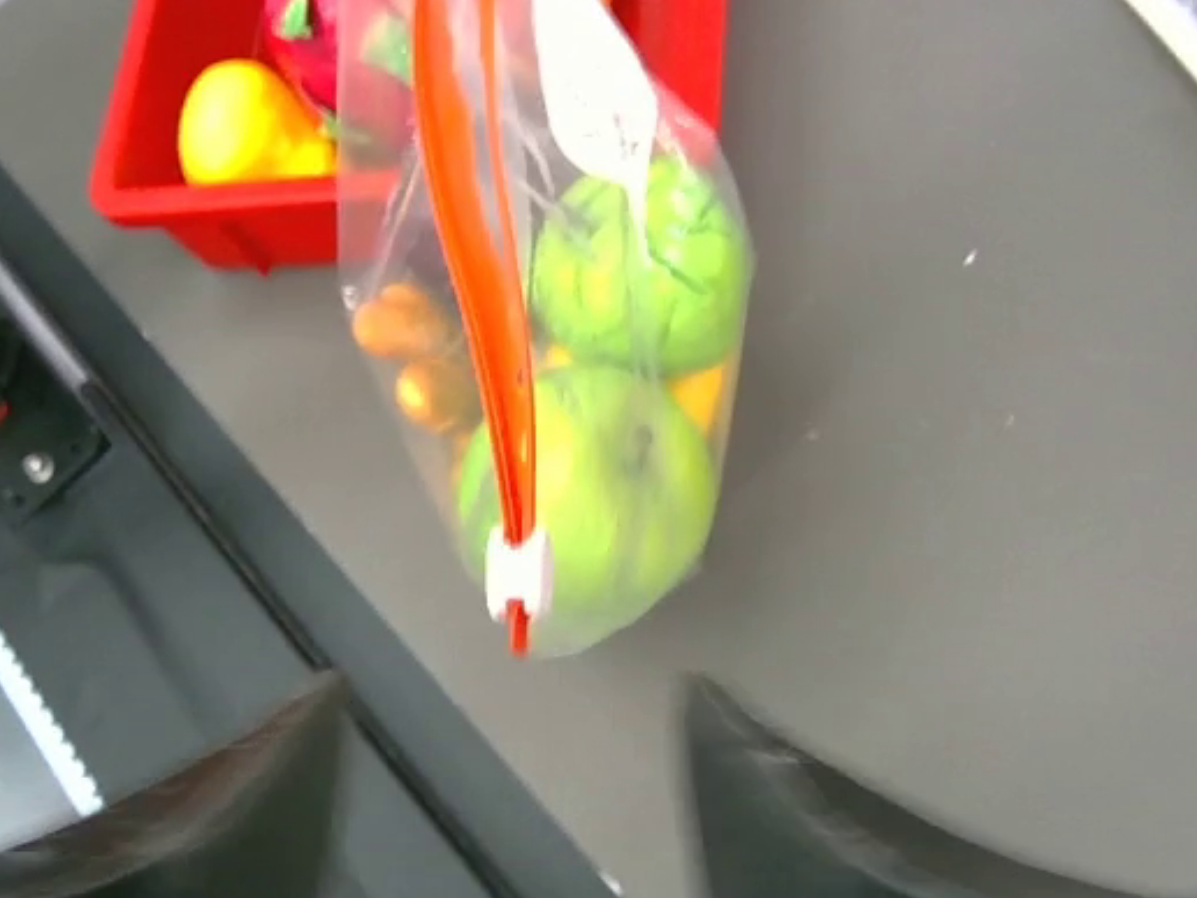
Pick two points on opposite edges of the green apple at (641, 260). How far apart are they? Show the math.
Actual span ≈ 6.2 cm
Endpoints: (627, 364), (656, 160)
Span in the image = √((656 − 627)² + (364 − 160)²) = 206 px
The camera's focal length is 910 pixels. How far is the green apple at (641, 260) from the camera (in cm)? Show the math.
Distance from the camera = focal length × actual span / span in the image = 910 × 6.2 / 206 = 27.4 cm
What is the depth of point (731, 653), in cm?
38.1
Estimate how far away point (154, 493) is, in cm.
46.4
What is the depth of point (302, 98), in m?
0.436
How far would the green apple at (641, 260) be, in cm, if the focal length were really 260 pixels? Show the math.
Distance from the camera = focal length × actual span / span in the image = 260 × 6.2 / 206 = 7.8 cm
